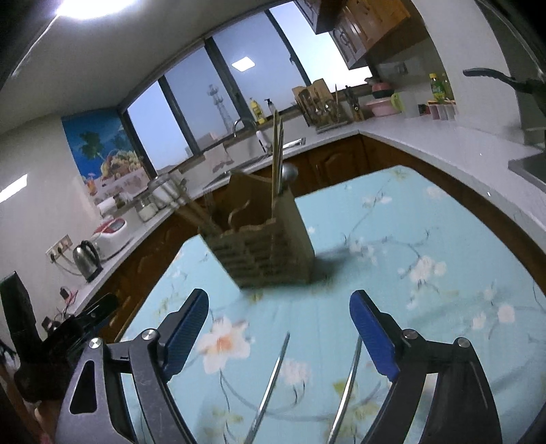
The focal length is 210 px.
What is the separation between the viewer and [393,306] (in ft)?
0.701

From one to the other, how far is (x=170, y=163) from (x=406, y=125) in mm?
2296

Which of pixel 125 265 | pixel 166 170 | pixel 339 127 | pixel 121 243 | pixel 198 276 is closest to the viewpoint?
pixel 198 276

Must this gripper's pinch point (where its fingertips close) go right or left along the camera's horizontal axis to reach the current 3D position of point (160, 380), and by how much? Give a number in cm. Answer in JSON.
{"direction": "left", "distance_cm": 3.9}

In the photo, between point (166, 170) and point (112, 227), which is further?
point (166, 170)

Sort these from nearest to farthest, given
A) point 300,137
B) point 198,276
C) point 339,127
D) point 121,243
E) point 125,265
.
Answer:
point 198,276 → point 125,265 → point 121,243 → point 339,127 → point 300,137

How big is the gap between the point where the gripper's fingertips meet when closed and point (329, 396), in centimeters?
13.8

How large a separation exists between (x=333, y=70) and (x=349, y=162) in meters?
1.052

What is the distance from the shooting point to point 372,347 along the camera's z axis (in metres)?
0.079

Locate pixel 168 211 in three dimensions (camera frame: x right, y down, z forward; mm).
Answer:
(-857, -178, 1486)

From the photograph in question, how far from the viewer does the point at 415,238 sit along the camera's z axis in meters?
0.283

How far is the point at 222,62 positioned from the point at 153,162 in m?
1.398

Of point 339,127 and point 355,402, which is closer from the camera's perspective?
point 355,402

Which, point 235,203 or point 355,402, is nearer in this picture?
point 355,402

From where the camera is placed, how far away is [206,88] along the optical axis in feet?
5.434

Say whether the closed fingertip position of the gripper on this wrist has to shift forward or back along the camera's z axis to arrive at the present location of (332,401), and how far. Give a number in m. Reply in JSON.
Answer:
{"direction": "forward", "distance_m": 0.023}

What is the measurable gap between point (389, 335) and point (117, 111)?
300.9 centimetres

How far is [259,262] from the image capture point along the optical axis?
32.3cm

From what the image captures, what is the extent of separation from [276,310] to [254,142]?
1.723 metres

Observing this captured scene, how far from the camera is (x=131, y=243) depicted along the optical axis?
112.8 cm

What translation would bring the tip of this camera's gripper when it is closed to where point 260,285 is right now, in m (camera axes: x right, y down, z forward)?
(-0.030, 0.052, 0.229)

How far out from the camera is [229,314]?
32.8cm

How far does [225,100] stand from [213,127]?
30.8 centimetres

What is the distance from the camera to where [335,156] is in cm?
119.7

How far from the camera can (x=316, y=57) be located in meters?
1.380

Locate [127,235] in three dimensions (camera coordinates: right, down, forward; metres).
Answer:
(-1.020, 0.008, 1.163)

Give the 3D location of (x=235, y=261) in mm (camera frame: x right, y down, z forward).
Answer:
(-68, 44, 338)
